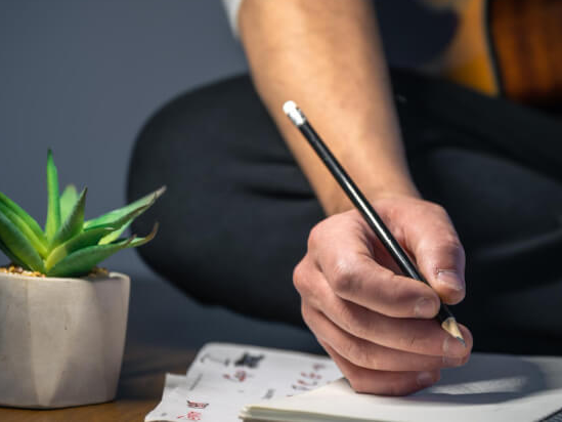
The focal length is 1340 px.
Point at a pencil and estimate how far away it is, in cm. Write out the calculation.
Position in the image: (368, 211)
Endpoints: (286, 102), (464, 344)
Size in pixels = sqrt((464 - 286)^2 + (344 - 102)^2) = 300 px
Real size ≈ 16.5 cm
Depth = focal length * real size / size in pixels = 1340 * 16.5 / 300 = 73.7 cm
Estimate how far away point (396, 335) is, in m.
0.70
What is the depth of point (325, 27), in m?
0.94
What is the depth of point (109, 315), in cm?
76.9
